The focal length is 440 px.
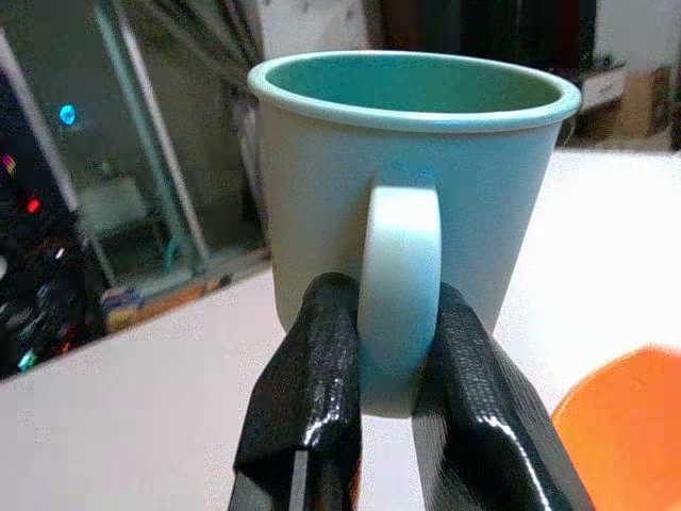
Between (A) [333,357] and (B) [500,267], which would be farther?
(B) [500,267]

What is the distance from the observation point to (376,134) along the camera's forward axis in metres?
0.081

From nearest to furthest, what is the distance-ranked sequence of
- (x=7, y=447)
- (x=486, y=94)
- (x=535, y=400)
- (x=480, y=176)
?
(x=535, y=400), (x=480, y=176), (x=486, y=94), (x=7, y=447)

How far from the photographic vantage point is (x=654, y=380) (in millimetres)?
219

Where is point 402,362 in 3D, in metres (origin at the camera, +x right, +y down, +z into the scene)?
(0.010, 0.018, 0.073)

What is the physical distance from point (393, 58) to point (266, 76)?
0.050 m

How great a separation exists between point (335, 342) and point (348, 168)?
3.7 centimetres

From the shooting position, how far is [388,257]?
6.9 cm

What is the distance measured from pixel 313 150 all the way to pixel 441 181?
1.07 inches

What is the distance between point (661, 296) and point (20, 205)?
1.034 metres

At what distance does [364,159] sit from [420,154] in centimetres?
1.1

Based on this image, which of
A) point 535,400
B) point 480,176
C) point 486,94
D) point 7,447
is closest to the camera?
point 535,400

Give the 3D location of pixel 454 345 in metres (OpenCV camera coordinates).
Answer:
(0.017, 0.014, 0.067)

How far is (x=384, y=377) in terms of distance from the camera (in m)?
0.075

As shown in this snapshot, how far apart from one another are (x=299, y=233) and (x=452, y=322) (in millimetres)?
49

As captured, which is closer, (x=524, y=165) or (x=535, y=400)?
(x=535, y=400)

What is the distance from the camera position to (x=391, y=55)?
0.466 ft

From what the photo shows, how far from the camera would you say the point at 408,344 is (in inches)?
2.79

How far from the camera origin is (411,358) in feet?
0.237

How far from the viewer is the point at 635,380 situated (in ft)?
0.721

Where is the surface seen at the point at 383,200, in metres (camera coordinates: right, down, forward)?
(0.007, -0.010, 0.076)

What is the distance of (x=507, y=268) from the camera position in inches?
4.49
